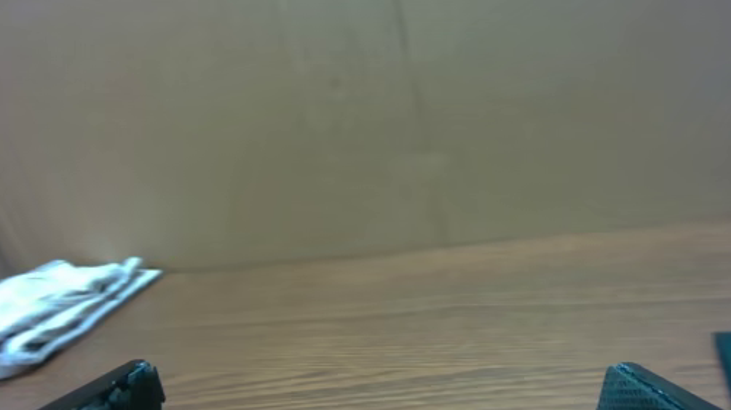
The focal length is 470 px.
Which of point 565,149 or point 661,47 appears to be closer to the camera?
point 661,47

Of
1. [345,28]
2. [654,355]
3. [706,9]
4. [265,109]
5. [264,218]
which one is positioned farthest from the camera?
[264,218]

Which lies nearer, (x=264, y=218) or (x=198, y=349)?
(x=198, y=349)

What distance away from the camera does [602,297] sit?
0.455m

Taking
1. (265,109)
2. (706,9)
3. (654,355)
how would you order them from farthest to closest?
(265,109), (706,9), (654,355)

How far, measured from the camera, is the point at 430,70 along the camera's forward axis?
0.571 metres

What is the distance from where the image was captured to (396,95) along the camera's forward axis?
59.4 cm

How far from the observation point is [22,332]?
60.1 cm

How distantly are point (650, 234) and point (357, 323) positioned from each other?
1.188 ft

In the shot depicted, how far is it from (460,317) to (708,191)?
0.330 metres

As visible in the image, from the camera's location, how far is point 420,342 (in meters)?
0.463

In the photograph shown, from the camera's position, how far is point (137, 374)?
0.287ft

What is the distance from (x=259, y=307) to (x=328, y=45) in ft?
1.139

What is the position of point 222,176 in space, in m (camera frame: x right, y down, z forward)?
(-0.214, -0.042, 0.715)

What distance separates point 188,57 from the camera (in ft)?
2.141

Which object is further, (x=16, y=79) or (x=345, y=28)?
(x=16, y=79)

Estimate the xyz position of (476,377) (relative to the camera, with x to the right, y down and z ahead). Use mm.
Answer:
(95, 146, 395)

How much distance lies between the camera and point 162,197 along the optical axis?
76.4 centimetres

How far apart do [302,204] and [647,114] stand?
455 mm

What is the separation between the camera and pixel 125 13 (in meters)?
0.652

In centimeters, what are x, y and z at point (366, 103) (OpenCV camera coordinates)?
(0.2, -13.0, 60.9)

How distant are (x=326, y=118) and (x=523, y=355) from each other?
38.4 centimetres

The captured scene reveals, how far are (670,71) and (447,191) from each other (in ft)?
0.928
